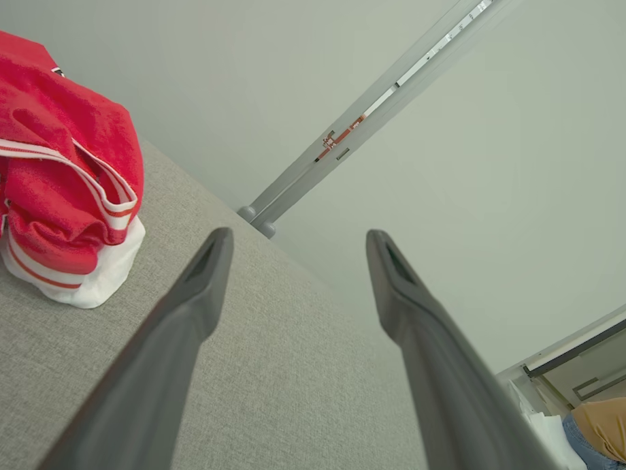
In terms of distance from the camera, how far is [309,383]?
13.05 inches

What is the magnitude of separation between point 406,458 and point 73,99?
0.468 m

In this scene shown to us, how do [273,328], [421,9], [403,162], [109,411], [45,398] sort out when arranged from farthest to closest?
[403,162]
[421,9]
[273,328]
[45,398]
[109,411]

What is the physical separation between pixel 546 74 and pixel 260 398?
0.791 meters

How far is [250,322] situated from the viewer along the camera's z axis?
0.320 metres

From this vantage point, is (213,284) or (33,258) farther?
(33,258)

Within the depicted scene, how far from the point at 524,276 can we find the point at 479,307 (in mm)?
148

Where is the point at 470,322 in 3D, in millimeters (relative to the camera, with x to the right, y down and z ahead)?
(467, 259, 1030)

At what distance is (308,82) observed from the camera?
25.63 inches

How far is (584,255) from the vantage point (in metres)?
0.921

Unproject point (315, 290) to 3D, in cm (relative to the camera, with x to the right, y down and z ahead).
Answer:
(0.3, 7.9, 48.6)

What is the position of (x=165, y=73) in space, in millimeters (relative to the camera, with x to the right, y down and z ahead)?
(-291, -319, 618)

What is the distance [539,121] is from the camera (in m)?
0.721

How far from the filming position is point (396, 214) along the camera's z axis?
82.2 centimetres

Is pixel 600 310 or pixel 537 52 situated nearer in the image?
pixel 537 52

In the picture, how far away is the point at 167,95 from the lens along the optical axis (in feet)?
2.096

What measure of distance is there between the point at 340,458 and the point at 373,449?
0.190ft

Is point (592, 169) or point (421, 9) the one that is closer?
point (421, 9)

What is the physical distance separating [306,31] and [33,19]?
51.2 centimetres

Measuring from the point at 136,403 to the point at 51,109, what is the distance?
256 millimetres

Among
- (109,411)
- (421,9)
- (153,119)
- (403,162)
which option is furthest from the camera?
(403,162)

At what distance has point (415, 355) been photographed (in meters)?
0.076

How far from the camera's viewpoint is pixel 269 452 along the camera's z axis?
0.249 m
